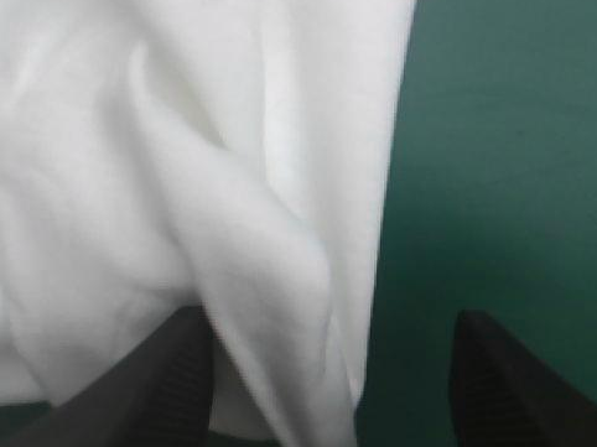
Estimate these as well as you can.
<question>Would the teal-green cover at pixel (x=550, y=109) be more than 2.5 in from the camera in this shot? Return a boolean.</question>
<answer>true</answer>
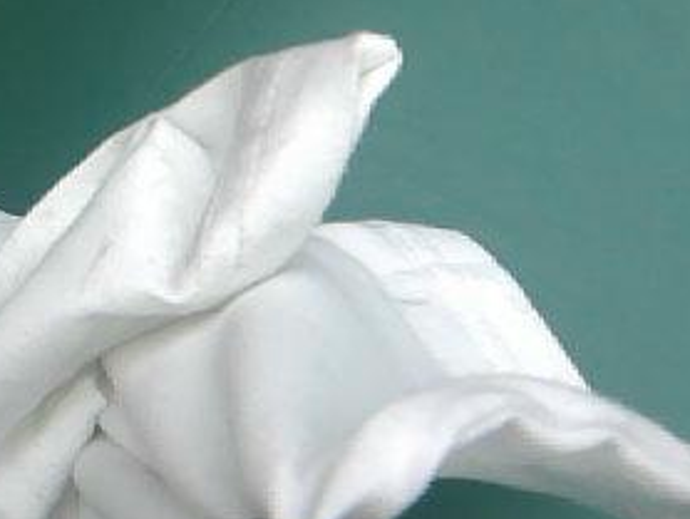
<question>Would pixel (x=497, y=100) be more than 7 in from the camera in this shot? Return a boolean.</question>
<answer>true</answer>
